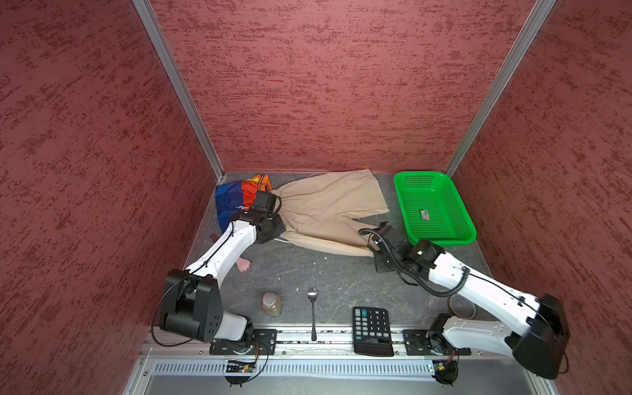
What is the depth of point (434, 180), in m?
1.133
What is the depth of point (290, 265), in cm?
92.1
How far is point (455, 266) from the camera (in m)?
0.510
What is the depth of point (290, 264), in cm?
92.4
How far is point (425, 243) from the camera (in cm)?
56.6
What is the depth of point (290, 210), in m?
1.049
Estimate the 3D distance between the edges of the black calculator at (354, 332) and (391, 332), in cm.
11.9
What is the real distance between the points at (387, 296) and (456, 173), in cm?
75.5
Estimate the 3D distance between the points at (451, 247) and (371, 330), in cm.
47.8
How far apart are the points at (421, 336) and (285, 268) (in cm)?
51.2
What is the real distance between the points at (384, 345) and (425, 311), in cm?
19.5
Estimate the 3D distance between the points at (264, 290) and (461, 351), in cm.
66.6
